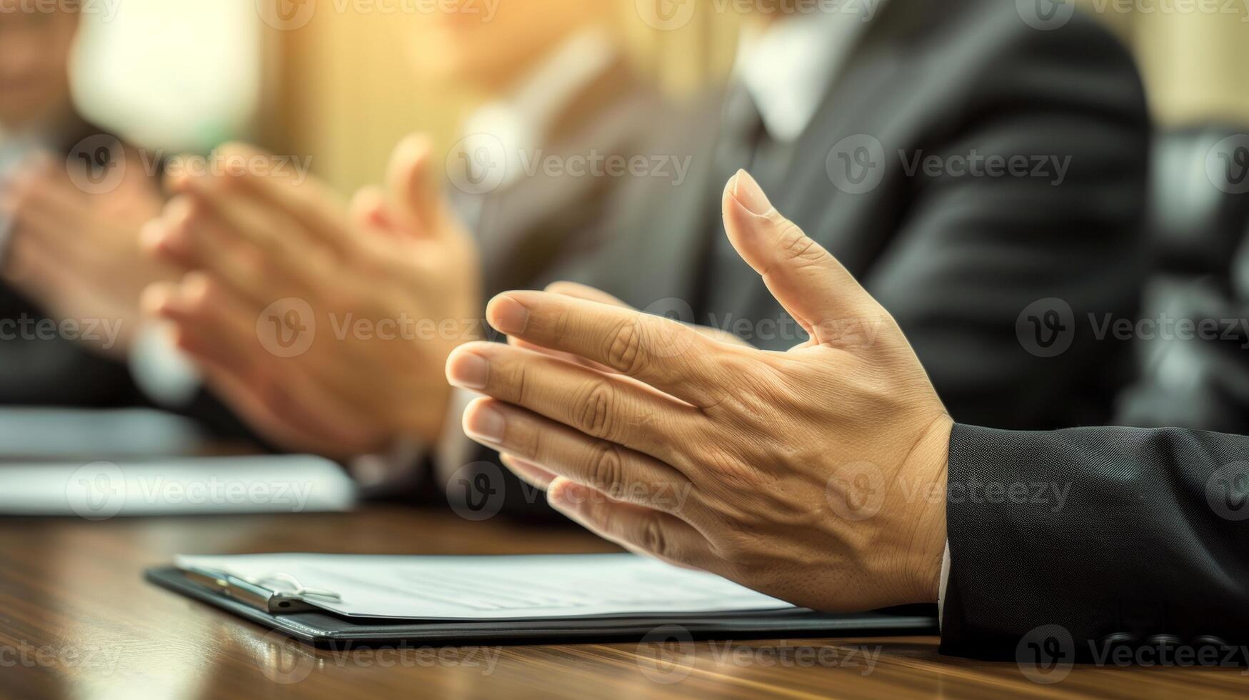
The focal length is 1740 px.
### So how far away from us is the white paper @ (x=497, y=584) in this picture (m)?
0.666

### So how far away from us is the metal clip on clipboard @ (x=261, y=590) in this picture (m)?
0.610

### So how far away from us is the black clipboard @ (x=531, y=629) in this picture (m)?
0.582

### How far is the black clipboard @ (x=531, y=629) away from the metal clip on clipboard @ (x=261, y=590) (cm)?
10.0

